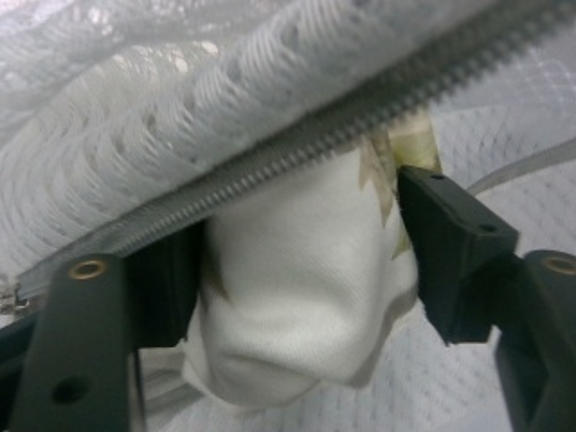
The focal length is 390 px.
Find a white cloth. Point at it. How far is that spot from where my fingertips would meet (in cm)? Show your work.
Where the fingertips would meet: pixel (294, 199), depth ≈ 10.8 cm
White cloth: pixel (301, 279), depth ≈ 7.4 cm
Ahead = object depth - fingertip depth = 7.4 - 10.8 = -3.4 cm
Right of the fingertips ≈ 0.0 cm
Down from the fingertips ≈ 1.7 cm
Distance = √(ahead² + right² + down²) = √((-3.4)² + 0.0² + 1.7²) = 3.8 cm
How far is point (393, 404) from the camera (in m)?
0.135
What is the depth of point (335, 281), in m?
0.073
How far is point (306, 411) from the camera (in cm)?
13.2
